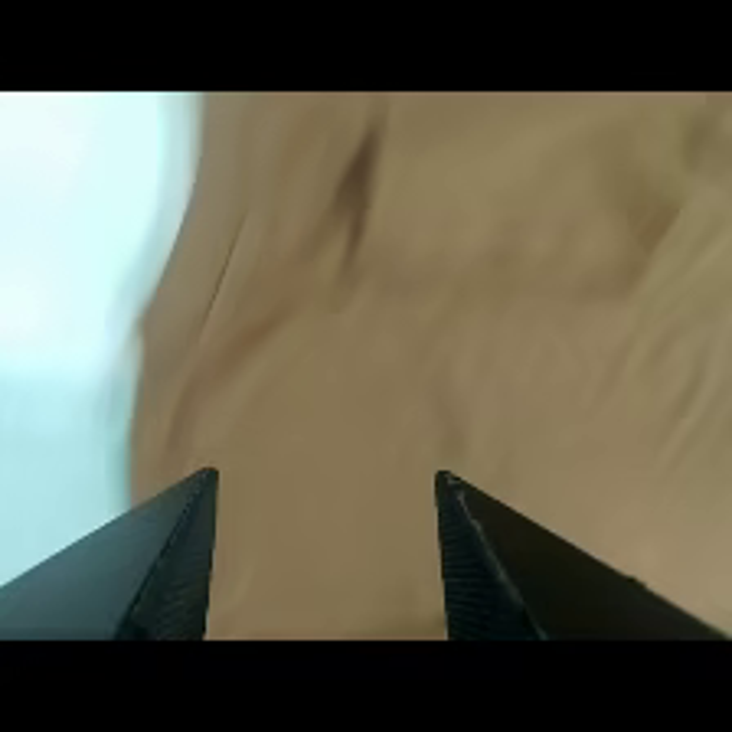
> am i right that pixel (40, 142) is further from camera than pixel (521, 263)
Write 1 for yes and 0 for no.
0
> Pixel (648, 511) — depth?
From the viewpoint of this photo, pixel (648, 511) is 0.480 metres away.
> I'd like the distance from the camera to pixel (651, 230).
Seen from the camera, pixel (651, 230) lies at a depth of 0.413 metres.
